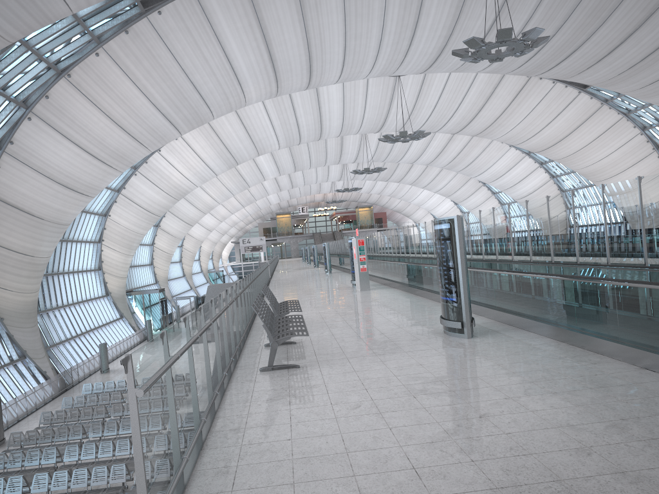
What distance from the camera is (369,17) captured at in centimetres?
2809

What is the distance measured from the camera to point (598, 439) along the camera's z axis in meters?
4.15

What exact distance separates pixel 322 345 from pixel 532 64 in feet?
101

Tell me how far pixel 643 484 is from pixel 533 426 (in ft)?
3.90

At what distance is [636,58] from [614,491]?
35221 millimetres

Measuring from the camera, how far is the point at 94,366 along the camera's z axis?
36536mm

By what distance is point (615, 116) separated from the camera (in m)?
46.9

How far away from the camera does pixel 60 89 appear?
2553 cm

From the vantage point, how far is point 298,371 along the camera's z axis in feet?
24.3

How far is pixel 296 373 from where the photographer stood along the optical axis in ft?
24.0

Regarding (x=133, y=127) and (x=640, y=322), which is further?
(x=133, y=127)

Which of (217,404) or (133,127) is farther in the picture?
(133,127)

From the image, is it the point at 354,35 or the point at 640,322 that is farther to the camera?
the point at 354,35

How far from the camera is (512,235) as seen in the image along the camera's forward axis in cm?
1316

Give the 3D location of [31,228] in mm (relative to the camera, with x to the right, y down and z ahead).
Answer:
(-15427, -984, 29579)

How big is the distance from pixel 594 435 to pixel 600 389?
131cm

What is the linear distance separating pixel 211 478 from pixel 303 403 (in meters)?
1.87

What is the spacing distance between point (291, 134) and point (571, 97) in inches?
908

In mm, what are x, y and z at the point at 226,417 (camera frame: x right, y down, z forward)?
(-1015, 1672, 5607)

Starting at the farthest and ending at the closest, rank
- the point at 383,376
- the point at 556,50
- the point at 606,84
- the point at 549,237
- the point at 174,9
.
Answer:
the point at 606,84 → the point at 556,50 → the point at 174,9 → the point at 549,237 → the point at 383,376

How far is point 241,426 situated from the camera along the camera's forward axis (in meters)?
5.26

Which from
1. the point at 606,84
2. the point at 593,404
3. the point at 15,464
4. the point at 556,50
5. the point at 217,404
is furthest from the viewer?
the point at 606,84

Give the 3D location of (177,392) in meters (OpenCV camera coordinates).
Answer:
(-1.20, 1.15, 4.51)
